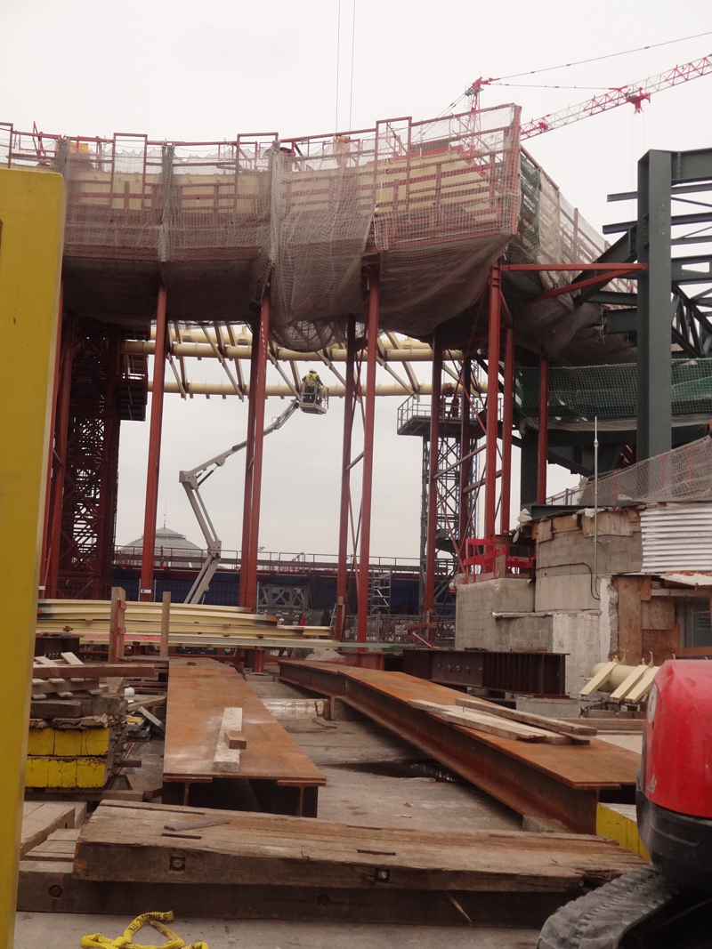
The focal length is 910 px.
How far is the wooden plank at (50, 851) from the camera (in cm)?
428.5
